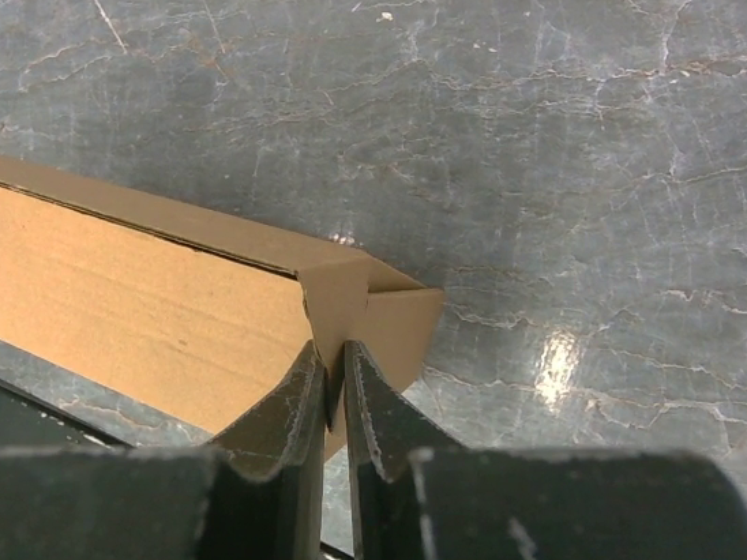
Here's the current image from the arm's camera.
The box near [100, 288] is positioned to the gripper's left.
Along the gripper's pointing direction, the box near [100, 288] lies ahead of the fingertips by 4.3 cm.
